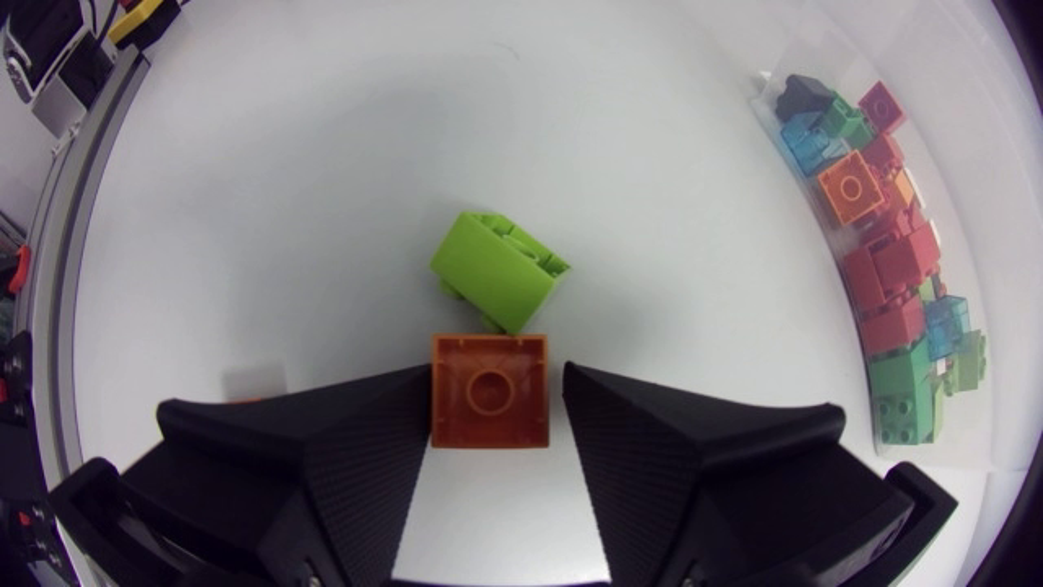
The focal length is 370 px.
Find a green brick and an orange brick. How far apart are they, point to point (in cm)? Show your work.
Green brick: at (497, 268), depth ≈ 9.6 cm
Orange brick: at (491, 367), depth ≈ 10.7 cm
Gap across the image ≈ 2.9 cm
Depth gap = 10.7 - 9.6 = 1.1 cm
Straight-line distance = sqrt(gap across the image^2 + depth gap^2) = sqrt(2.9^2 + 1.1^2) = 3.1 cm
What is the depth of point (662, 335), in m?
0.125
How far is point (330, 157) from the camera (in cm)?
14.4
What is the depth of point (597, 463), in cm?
8.9
